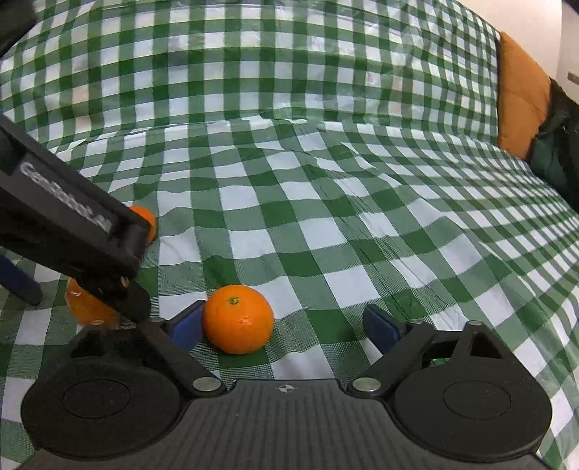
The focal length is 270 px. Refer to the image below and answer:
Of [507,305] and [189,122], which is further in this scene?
[189,122]

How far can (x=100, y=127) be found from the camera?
358 millimetres

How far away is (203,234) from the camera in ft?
0.677

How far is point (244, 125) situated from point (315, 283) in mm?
282

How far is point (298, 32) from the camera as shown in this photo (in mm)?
377

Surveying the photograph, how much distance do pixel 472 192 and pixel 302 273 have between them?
333mm

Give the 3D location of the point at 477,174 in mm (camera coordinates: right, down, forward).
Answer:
(358, -127, 409)

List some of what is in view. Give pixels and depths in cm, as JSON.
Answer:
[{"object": "bare orange", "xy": [237, 324], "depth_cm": 12.5}]

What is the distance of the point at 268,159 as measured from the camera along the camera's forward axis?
309 millimetres

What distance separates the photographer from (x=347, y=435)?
41 mm

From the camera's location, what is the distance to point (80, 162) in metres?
0.281

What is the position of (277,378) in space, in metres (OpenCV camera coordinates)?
(-0.006, 0.070, 0.126)

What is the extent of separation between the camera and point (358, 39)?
40.5 centimetres

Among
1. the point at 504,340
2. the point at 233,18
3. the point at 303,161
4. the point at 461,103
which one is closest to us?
the point at 504,340

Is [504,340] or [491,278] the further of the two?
[491,278]

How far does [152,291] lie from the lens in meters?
0.160

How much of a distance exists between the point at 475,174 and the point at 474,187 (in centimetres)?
7.5

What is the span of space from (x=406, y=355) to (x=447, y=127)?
0.687 meters
